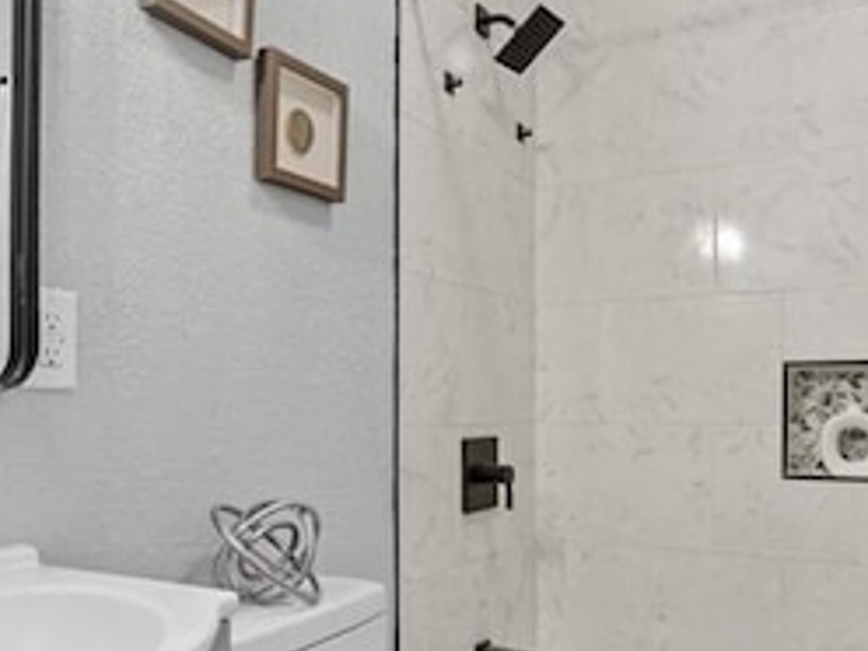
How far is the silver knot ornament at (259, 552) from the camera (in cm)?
127.4
